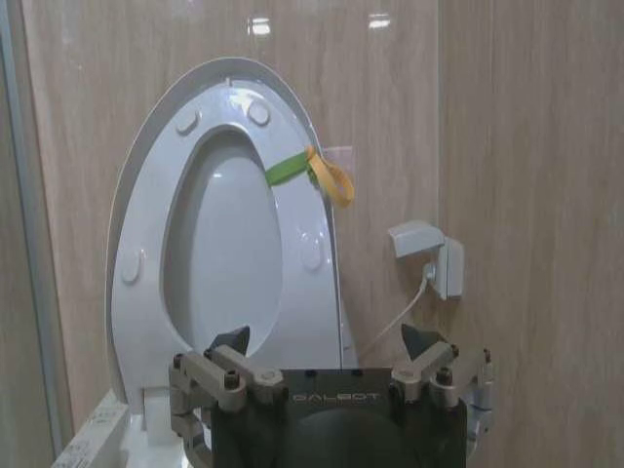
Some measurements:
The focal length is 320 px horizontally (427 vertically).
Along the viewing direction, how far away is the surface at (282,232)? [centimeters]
51.7 centimeters.

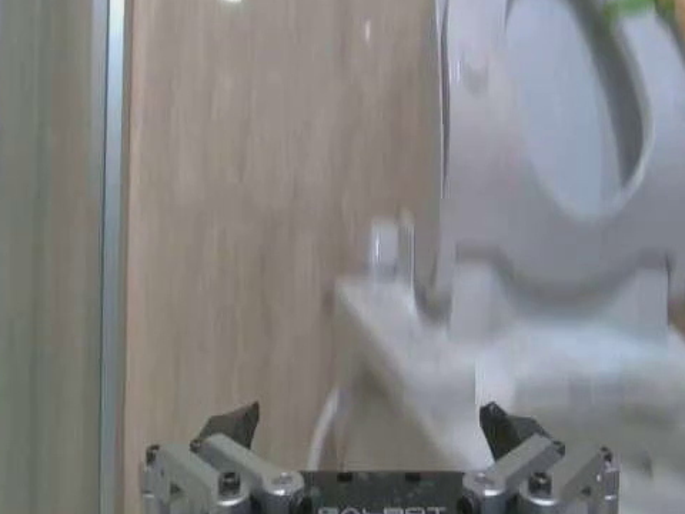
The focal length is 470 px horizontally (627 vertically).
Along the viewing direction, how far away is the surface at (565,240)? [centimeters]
56.1 centimeters.

